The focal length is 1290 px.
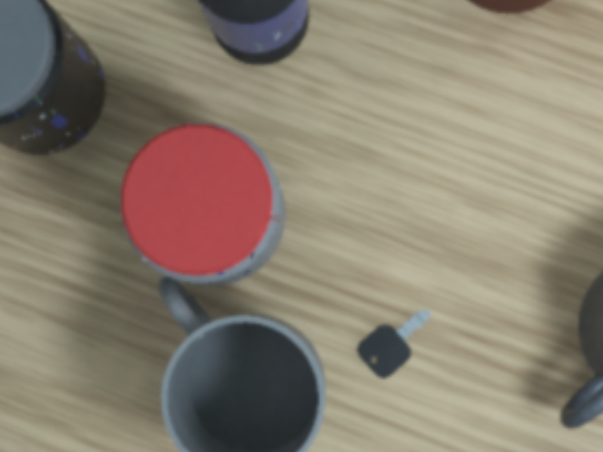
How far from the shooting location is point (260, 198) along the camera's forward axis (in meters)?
0.654

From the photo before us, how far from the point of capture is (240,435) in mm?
759

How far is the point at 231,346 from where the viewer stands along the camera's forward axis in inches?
30.00

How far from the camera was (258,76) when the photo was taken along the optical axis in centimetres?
77.6

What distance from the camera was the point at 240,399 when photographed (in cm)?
76.0
